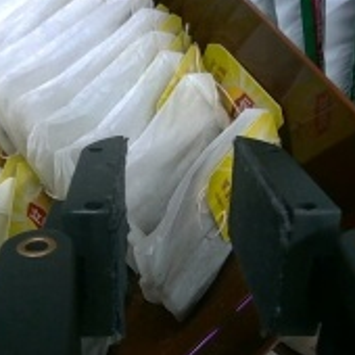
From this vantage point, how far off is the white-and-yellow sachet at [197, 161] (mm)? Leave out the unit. 123
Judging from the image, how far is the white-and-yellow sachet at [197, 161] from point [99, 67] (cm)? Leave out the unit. 3.6
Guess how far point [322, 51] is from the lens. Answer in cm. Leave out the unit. 12.3
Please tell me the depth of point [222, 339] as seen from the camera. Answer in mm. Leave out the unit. 105
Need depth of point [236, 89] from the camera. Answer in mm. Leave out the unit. 133
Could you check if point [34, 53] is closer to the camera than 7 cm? No.
